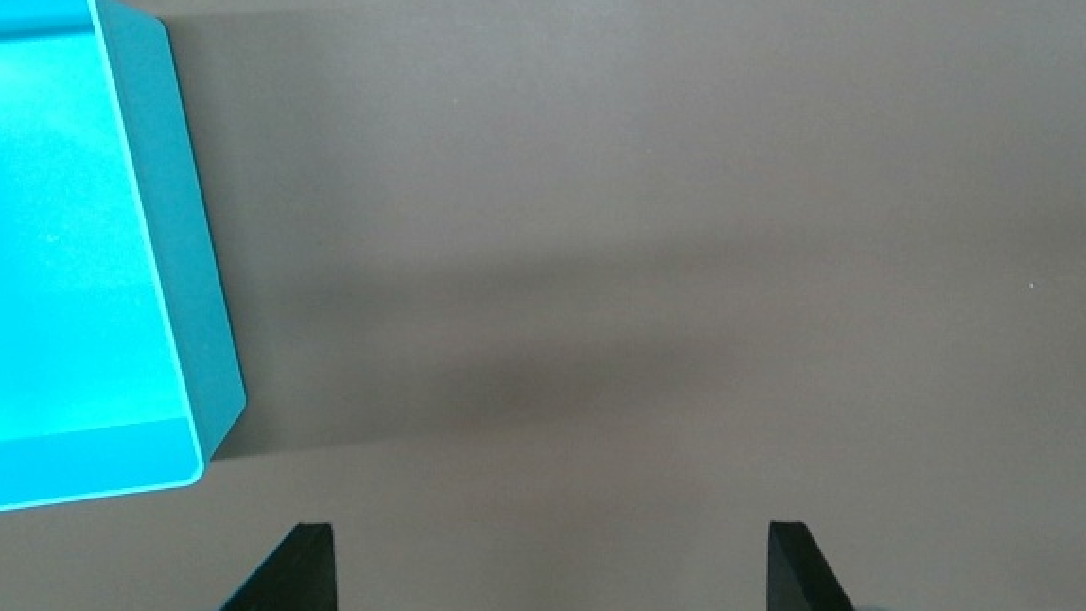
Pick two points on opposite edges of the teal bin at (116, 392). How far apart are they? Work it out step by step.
Actual size ~ 32.0 cm
Edges: (116, 2), (116, 494)
Size in the image = 494 - 2 = 492 px
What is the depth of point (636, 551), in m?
0.636
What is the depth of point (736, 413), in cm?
61.5
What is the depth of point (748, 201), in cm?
57.6
